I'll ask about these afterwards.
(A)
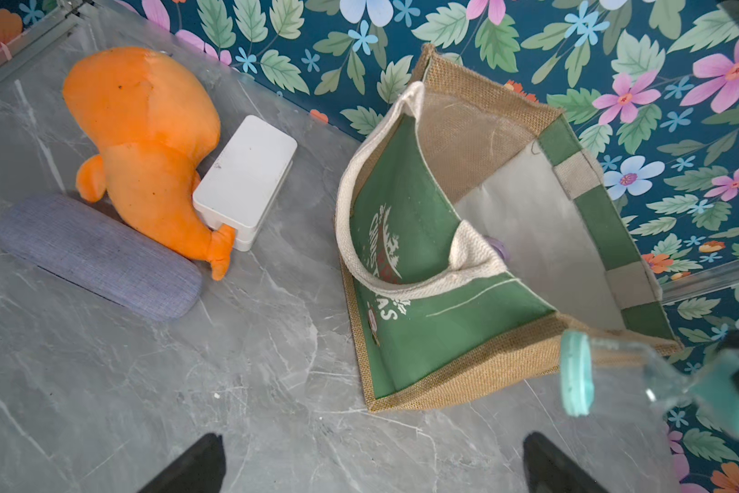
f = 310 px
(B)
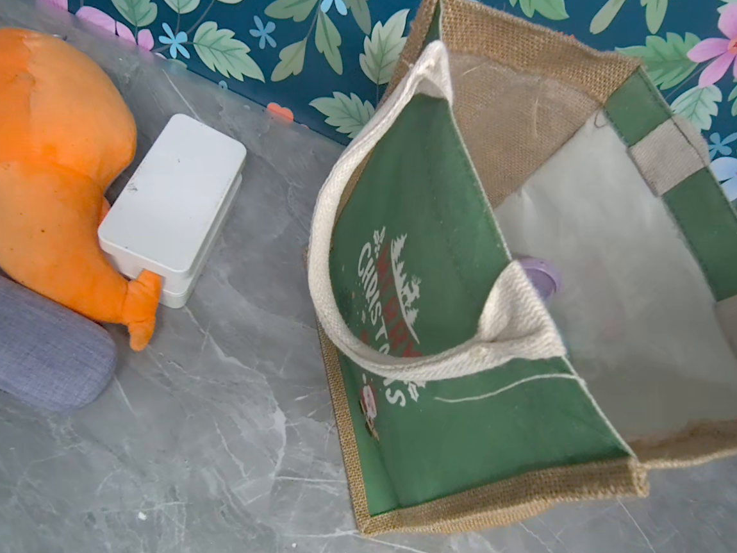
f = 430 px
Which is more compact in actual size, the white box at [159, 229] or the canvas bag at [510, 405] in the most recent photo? The white box.
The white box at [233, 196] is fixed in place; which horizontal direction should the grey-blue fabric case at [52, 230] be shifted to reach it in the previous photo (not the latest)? Right.
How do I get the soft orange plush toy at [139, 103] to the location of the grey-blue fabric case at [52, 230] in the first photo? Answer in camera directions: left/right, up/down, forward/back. 58 mm to the left, then 112 mm down, then 21 mm back.
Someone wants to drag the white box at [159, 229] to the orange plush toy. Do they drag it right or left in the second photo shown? Left.
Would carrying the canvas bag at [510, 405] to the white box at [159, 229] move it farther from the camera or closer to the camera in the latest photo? Farther.
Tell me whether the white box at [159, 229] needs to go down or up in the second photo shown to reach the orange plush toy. Up.
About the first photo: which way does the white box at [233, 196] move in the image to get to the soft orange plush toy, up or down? Up.
